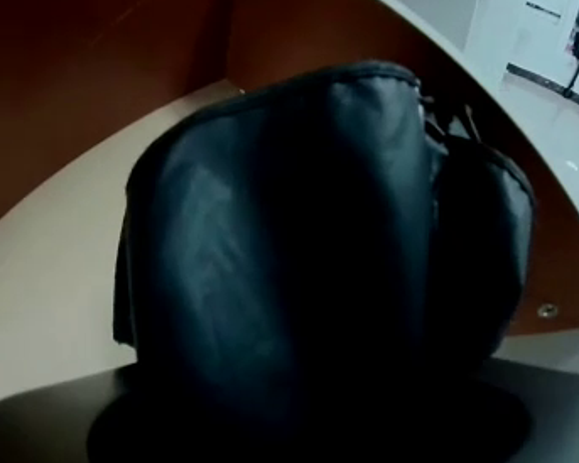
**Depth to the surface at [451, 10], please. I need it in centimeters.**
34.3 cm

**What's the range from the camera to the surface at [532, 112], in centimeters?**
122.0 cm

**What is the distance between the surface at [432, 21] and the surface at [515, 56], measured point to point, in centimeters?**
237.2 cm

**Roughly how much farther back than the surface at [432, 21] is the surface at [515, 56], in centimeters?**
111.3 cm

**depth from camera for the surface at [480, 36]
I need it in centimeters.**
98.2 cm

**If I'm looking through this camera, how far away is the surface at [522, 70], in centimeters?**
154.3 cm

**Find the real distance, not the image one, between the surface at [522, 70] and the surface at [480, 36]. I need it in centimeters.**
127.8 cm

